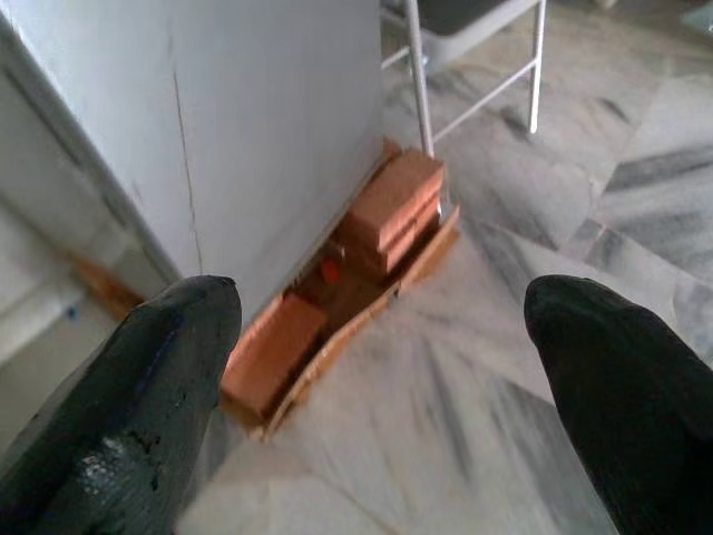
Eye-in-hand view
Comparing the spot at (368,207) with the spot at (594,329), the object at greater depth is the spot at (368,207).
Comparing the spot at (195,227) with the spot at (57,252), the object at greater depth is the spot at (57,252).
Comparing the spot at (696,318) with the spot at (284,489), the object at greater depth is the spot at (696,318).
